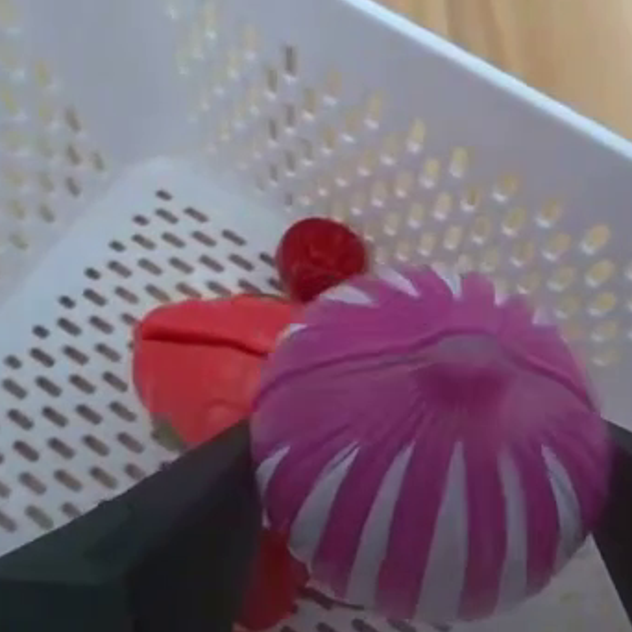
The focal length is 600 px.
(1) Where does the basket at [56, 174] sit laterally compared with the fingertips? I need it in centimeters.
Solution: 10 cm to the left.
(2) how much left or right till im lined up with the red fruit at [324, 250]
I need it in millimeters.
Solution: 24 mm to the left.
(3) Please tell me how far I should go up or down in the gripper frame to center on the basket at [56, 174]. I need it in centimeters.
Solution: 4 cm up.
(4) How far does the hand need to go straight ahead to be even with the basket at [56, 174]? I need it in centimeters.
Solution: Roughly 7 cm.
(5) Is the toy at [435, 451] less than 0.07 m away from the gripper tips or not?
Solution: Yes.
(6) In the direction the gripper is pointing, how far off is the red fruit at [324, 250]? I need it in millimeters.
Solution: Roughly 68 mm.
